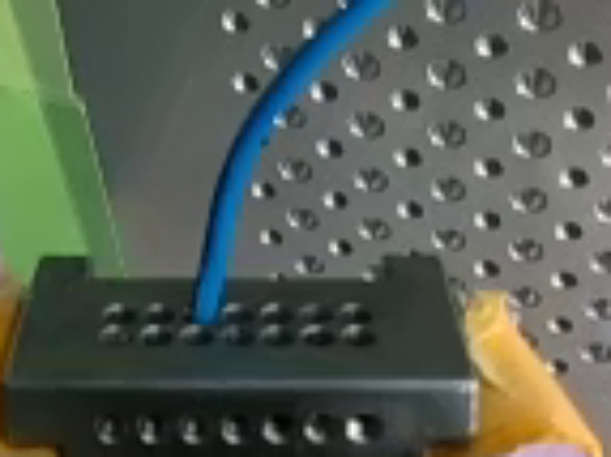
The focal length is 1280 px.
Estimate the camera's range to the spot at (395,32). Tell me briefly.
About 0.30 m.

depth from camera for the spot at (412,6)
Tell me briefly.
Around 0.29 m.

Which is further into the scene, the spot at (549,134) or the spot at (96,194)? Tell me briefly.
That's the spot at (96,194).

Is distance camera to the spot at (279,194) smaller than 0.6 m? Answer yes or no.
Yes.

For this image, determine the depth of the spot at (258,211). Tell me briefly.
0.36 m from the camera.

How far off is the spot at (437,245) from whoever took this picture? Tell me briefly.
The spot at (437,245) sits about 0.35 m away.

